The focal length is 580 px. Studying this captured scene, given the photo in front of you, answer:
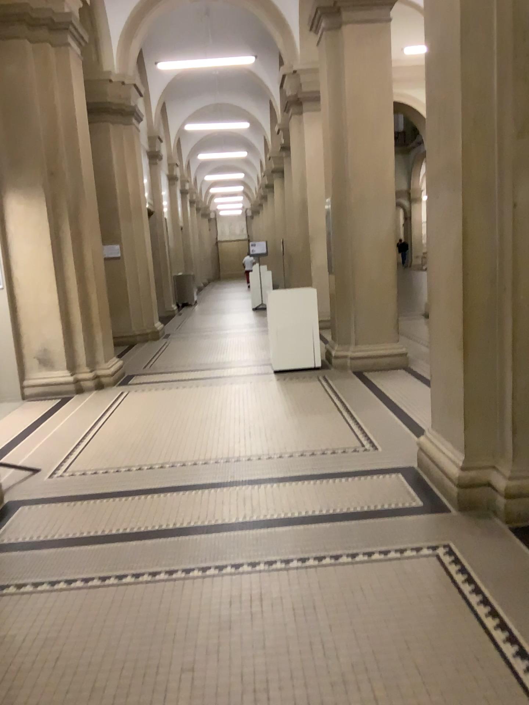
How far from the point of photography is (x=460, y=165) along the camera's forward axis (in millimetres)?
3100

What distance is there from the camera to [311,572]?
8.87 ft

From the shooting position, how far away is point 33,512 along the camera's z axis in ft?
11.8

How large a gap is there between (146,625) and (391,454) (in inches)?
88.9

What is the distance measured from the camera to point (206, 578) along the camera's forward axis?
107 inches

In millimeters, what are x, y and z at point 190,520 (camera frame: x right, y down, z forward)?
(-429, 968, 3318)

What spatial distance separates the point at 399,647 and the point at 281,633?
0.45 metres

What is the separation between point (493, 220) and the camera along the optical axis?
3010 mm

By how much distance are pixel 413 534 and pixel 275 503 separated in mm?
848

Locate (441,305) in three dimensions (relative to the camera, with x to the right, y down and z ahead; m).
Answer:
(1.04, -0.27, 3.45)

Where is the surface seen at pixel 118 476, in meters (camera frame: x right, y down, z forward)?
(-1.03, 0.88, 4.08)

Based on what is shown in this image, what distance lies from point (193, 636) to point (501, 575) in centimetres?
136

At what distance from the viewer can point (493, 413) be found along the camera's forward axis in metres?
3.20

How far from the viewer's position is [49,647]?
2303 mm

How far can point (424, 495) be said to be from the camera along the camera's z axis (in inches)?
136

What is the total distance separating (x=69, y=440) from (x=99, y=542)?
1.96 m

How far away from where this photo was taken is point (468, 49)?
292 cm

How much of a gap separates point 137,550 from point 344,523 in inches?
43.4

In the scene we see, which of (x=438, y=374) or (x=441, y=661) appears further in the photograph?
(x=438, y=374)
